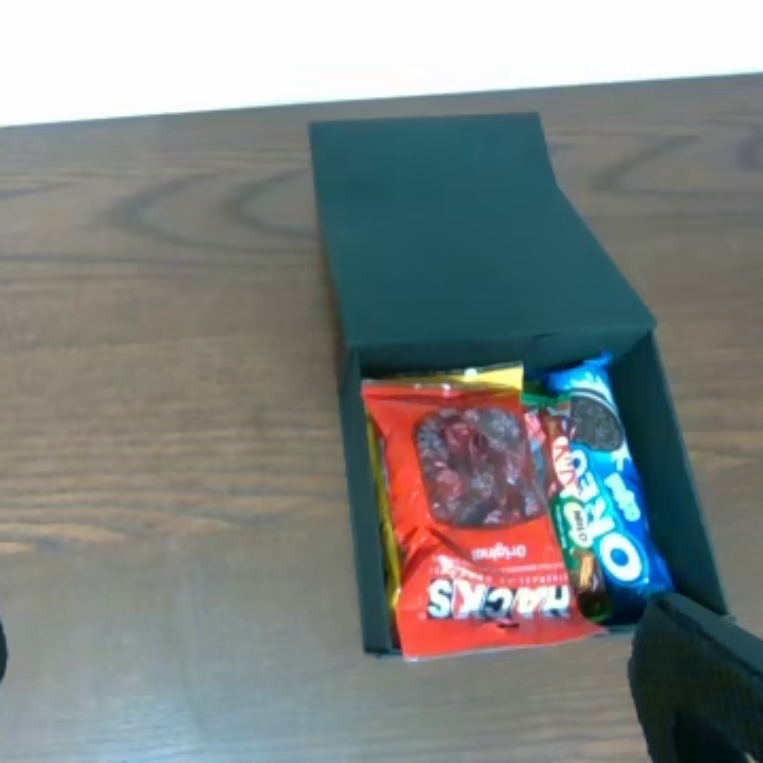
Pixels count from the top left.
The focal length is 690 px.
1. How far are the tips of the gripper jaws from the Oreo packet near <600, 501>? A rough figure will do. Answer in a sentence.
The Euclidean distance from the gripper fingertips to the Oreo packet near <600, 501> is 386 millimeters.
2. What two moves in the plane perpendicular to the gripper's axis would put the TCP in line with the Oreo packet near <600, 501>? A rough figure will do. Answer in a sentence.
The alignment correction needed for the Oreo packet near <600, 501> in the gripper's frame is 182 millimeters right and 186 millimeters down.
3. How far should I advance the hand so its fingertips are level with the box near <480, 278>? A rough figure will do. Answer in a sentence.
Moving straight along its axis, the tool tip reaches the level of the box after 382 millimeters.
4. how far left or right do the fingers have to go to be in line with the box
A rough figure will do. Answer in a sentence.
The off-center distance of the box from the gripper centerline is 113 millimeters right.
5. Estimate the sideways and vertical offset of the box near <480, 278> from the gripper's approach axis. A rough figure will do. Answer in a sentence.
The alignment correction needed for the box near <480, 278> in the gripper frame is 113 millimeters right and 72 millimeters down.
